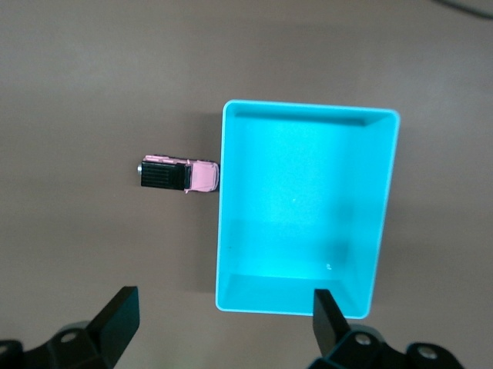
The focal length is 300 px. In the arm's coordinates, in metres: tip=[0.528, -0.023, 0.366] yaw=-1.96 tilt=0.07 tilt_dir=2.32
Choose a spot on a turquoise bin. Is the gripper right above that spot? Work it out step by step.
Turquoise bin: pixel (306, 168)
Going straight down, the gripper lands at: (245, 182)
Gap right in the picture ≈ 0.107 m
Gap up in the picture ≈ 0.024 m
Picture right, in the arm's axes = (cos(yaw), sin(yaw)) = (cos(-1.96), sin(-1.96)) = (-0.379, -0.925)
Picture up, in the arm's axes = (-sin(yaw), cos(yaw)) = (0.925, -0.379)
Move = gap right × picture right + gap up × picture up = 0.107 × (-0.379, -0.925) + 0.024 × (0.925, -0.379) = (-0.018, -0.108) m
Target = tip + move = (0.528, -0.023) + (-0.018, -0.108) = (0.510, -0.131) m
Distance to move = √((-0.018)² + (-0.108)²) = 0.109 m
Lined up (within 0.02 m)? 0.109 ≥ 0.02, so no
